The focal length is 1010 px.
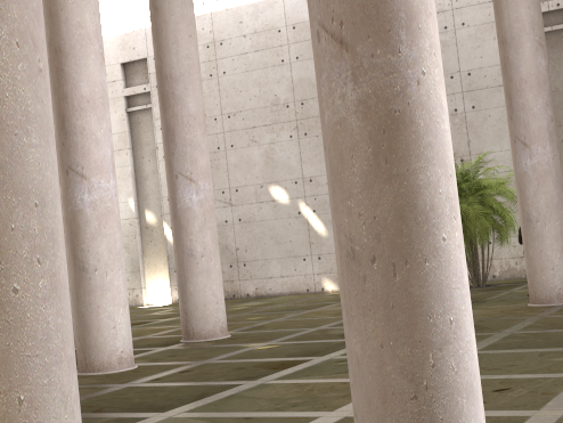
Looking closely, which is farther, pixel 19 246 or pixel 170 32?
pixel 170 32

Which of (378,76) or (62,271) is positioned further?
(378,76)

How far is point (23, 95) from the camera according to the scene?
4595mm

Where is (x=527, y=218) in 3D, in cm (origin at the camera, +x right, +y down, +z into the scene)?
(420, 11, 1763)

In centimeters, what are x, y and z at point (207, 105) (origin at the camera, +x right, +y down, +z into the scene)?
(-212, -306, 2897)

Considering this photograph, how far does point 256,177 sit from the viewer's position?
28.3 m

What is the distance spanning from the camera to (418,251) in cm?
604

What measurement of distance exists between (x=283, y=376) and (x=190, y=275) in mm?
5681

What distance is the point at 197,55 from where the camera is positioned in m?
17.7

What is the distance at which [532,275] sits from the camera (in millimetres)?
17626

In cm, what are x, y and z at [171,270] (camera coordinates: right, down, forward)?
(-324, 174, 2968)

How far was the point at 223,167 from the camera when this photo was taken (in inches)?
1133

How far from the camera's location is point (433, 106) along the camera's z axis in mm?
6166

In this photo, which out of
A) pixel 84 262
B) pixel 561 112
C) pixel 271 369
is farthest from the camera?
pixel 561 112

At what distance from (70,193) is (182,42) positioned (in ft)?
14.7

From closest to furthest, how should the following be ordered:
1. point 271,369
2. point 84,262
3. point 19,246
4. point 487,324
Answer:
1. point 19,246
2. point 271,369
3. point 84,262
4. point 487,324

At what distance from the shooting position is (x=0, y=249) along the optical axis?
14.6 feet

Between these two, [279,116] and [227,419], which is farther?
[279,116]

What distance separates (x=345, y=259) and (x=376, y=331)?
477 millimetres

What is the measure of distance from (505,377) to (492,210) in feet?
43.6

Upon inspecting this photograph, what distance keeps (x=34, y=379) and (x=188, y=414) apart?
5.56 m

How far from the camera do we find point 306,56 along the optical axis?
27497 mm

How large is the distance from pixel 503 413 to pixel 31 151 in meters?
5.26
